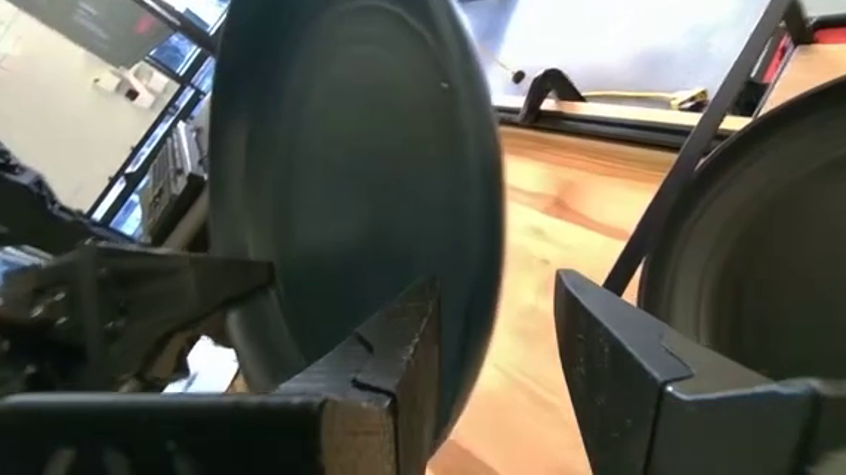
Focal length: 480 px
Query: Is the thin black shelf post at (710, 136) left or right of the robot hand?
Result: Right
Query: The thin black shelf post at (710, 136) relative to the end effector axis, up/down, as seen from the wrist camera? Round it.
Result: 0.01 meters up
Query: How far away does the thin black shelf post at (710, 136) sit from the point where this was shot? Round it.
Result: Approx. 0.22 meters
